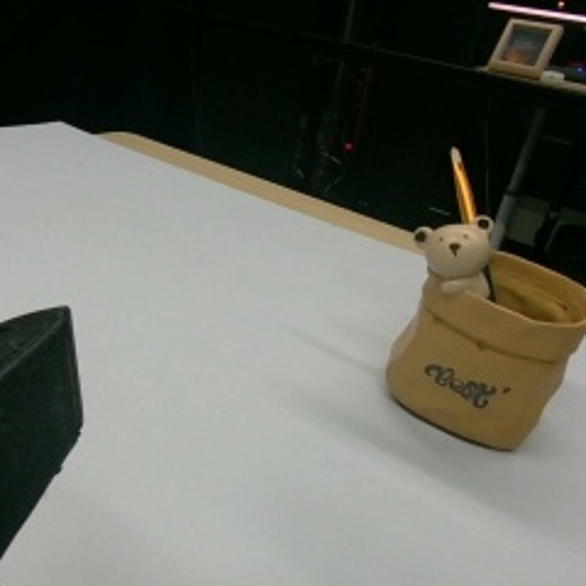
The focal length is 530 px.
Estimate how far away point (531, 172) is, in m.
1.529
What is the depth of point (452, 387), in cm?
25.2
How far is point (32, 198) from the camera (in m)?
0.449
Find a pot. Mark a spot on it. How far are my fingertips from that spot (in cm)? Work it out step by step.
Where the fingertips would meet: at (331, 332), depth ~ 11.2 cm
Pot: at (489, 362), depth ~ 23.9 cm
Forward = object depth - fingertip depth = 23.9 - 11.2 = 12.7 cm
Right of the fingertips ~ 8.2 cm
Down from the fingertips ~ 2.3 cm
Straight-line distance = sqrt(forward**2 + right**2 + down**2) = sqrt(12.7**2 + 8.2**2 + 2.3**2) = 15.3 cm
